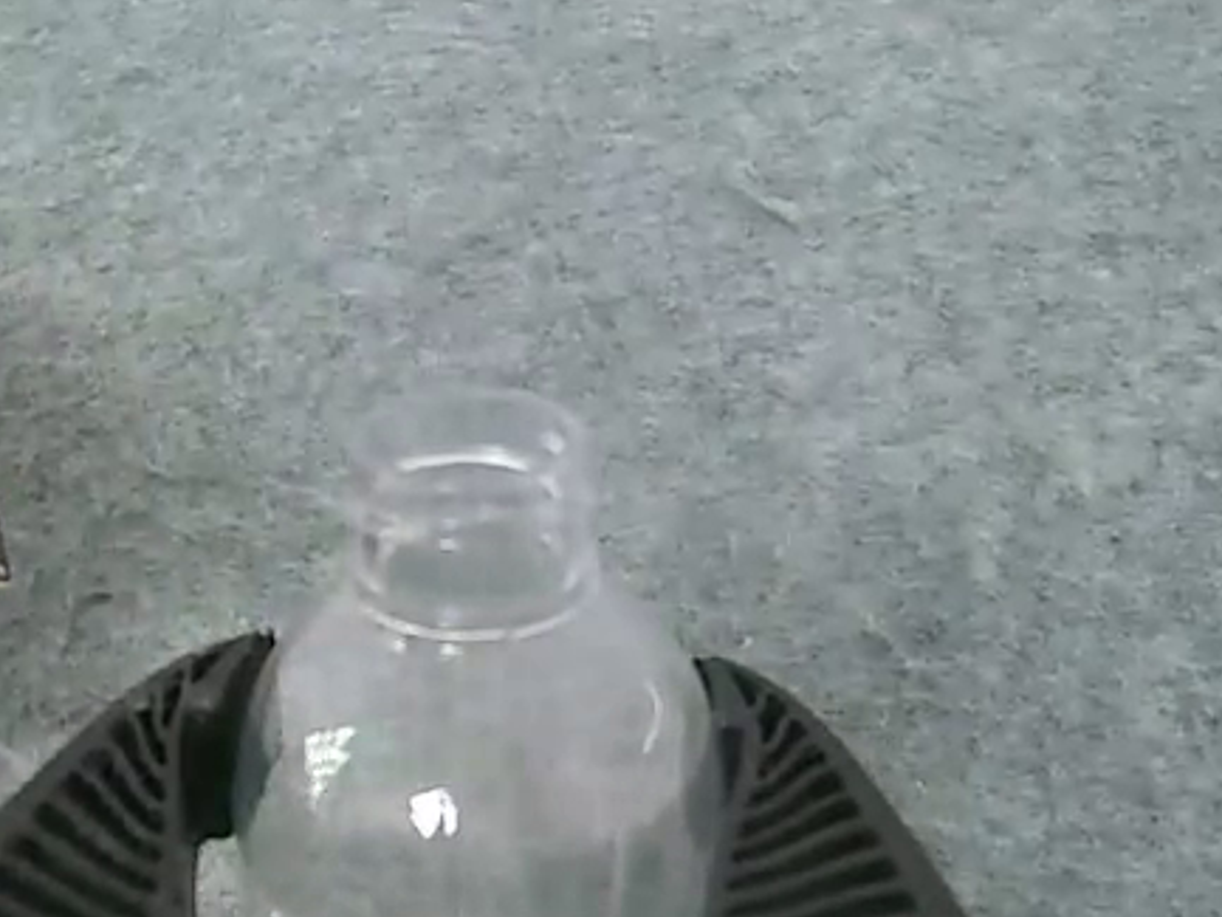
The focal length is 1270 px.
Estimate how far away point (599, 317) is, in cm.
32.1
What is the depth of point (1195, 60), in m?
0.36
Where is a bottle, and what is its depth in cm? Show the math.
Location: (475, 782)
Endpoints: (238, 766), (715, 766)
Apparent span = 715 − 238 = 477 px
Physical span ≈ 4.4 cm
Distance from the camera = focal length × physical span ÷ apparent span = 1270 × 4.4 ÷ 477 = 11.7 cm
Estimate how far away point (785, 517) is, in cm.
27.7
